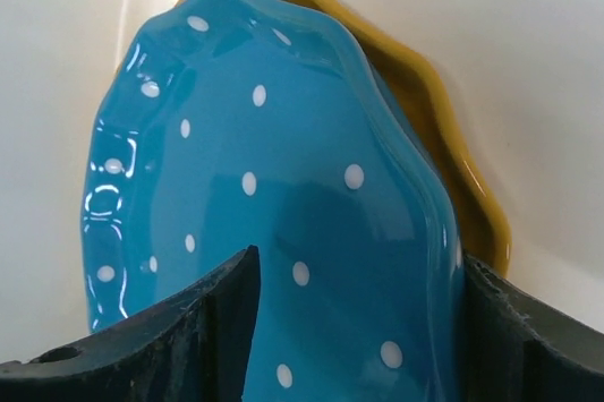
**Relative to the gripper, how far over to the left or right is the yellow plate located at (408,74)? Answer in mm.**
18 to the right

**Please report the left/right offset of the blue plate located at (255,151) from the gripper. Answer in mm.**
33 to the left

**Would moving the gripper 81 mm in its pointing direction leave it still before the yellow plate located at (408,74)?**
No

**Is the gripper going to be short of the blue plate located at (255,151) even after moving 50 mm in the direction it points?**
No

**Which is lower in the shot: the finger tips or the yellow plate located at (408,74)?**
The finger tips

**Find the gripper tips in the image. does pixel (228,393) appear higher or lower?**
Lower

